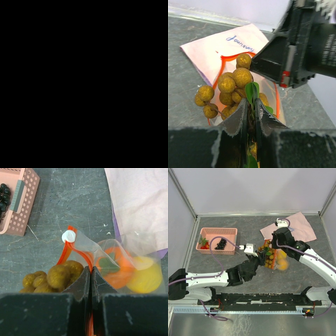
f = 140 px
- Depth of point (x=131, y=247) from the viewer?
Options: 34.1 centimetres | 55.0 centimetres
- 34.1 centimetres
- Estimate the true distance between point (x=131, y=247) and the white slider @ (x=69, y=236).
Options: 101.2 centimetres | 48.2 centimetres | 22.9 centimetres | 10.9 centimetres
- 22.9 centimetres
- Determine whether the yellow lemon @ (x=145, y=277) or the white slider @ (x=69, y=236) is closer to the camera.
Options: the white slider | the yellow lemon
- the white slider
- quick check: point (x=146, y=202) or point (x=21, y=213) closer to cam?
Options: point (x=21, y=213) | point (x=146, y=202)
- point (x=146, y=202)
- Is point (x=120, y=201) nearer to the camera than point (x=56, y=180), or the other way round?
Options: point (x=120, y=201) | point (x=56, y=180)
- point (x=120, y=201)
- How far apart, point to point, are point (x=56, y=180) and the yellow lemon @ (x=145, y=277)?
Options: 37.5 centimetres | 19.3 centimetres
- 37.5 centimetres
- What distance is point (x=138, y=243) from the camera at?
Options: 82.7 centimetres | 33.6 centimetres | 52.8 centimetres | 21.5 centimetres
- 33.6 centimetres
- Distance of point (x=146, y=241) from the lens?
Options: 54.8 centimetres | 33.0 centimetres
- 33.0 centimetres
